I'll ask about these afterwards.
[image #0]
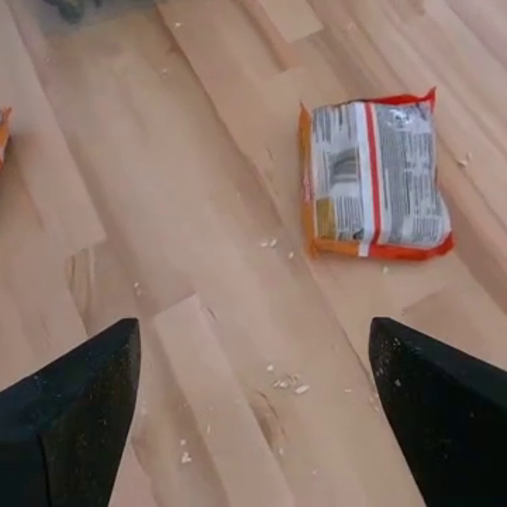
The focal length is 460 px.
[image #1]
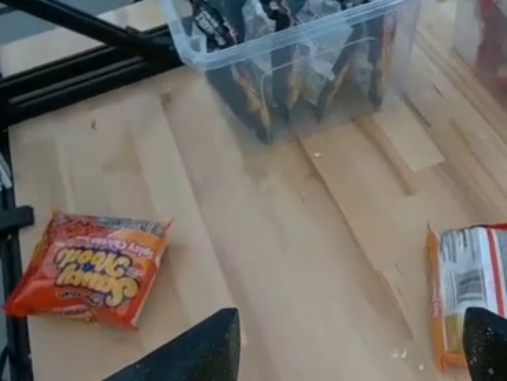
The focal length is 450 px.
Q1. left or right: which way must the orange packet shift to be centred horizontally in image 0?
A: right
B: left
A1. B: left

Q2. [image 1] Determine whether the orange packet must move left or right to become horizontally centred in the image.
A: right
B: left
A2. A: right

